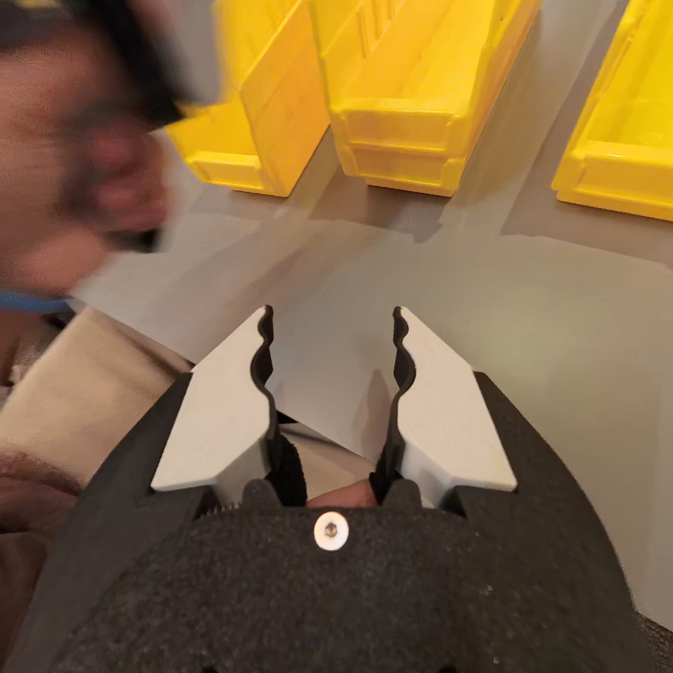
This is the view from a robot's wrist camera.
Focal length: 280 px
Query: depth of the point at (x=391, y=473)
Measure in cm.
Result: about 17.3 cm
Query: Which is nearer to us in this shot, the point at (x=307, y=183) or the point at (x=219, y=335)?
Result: the point at (x=219, y=335)
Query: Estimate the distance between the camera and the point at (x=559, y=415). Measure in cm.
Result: about 16.6 cm
